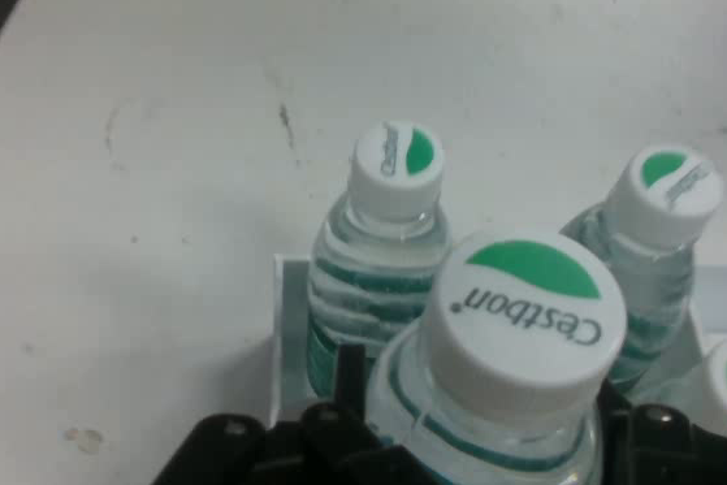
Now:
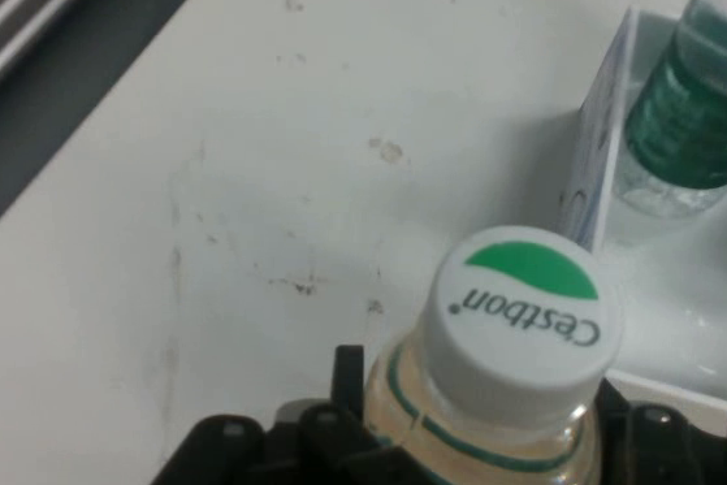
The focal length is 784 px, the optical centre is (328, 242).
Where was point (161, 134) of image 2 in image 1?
out of view
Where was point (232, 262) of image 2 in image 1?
out of view
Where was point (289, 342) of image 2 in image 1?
out of view
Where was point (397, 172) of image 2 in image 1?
[95, 462]
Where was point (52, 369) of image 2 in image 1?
out of view
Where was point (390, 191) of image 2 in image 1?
out of view
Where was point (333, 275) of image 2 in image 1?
out of view
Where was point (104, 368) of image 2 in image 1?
out of view
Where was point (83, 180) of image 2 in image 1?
out of view
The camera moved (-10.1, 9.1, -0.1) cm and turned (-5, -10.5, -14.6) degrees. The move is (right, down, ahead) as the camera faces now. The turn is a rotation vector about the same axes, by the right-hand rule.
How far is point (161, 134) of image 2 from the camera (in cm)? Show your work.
Match in image 1: out of view, so can't triangulate
Estimated depth ~ 43.6 cm
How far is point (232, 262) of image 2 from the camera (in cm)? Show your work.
Match in image 1: out of view, so can't triangulate
Estimated depth ~ 39.5 cm
